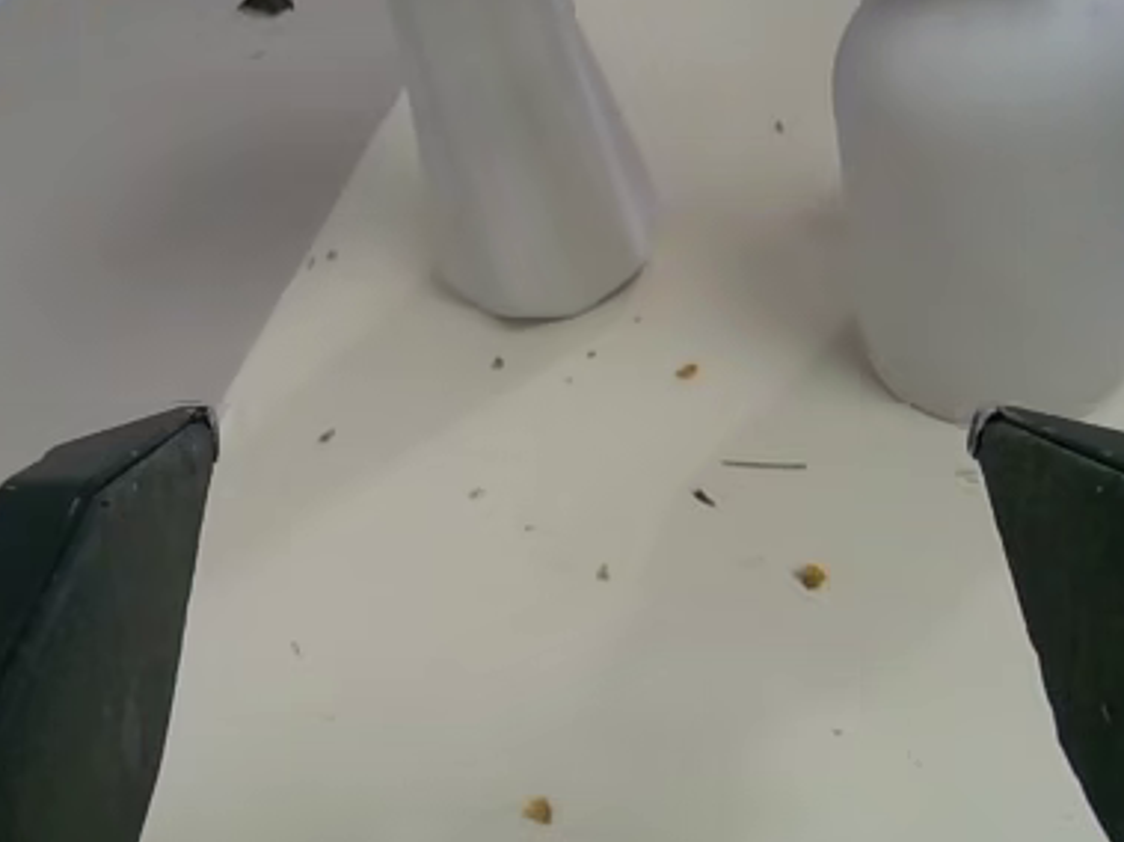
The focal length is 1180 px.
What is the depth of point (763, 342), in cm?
36.1
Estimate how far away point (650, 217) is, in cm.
40.6
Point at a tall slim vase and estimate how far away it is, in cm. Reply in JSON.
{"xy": [511, 90], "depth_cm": 35.5}
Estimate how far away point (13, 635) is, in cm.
6.5
